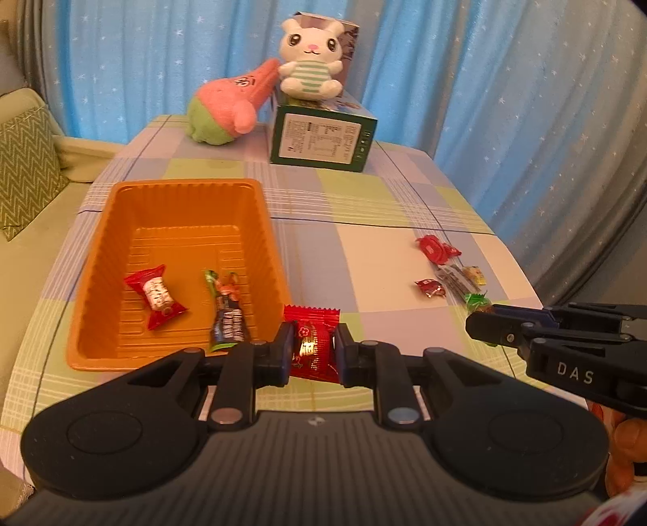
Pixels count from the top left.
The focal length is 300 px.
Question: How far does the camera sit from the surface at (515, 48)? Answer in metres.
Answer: 0.600 m.

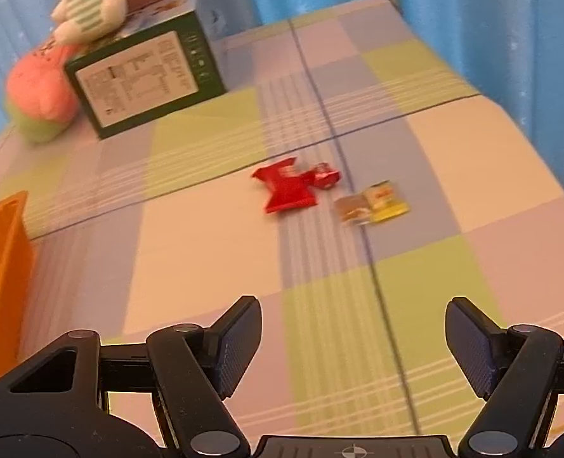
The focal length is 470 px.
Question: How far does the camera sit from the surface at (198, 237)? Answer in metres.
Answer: 0.446 m.

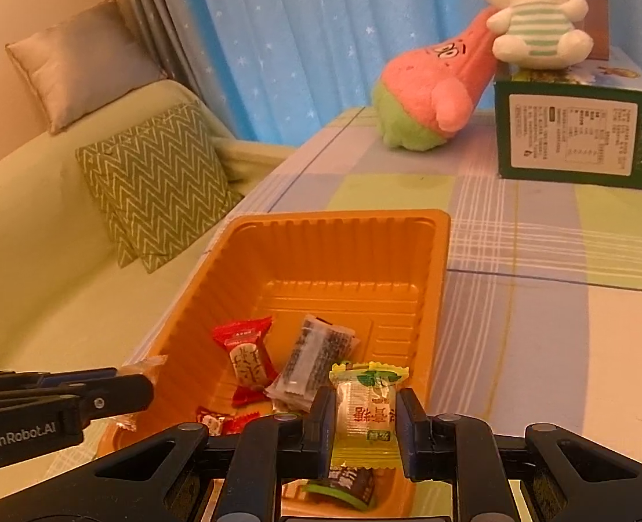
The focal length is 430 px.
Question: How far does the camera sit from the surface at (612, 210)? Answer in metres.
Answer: 0.399 m.

